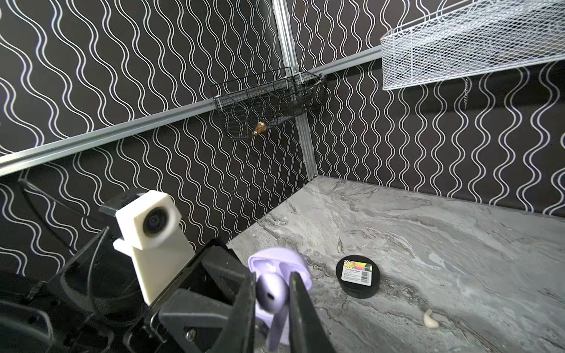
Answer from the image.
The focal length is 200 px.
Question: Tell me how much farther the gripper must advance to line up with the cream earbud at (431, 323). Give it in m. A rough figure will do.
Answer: 0.11

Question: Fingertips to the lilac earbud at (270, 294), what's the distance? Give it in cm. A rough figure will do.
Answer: 1

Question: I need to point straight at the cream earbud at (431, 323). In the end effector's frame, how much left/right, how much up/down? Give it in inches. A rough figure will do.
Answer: 10 to the right and 10 down

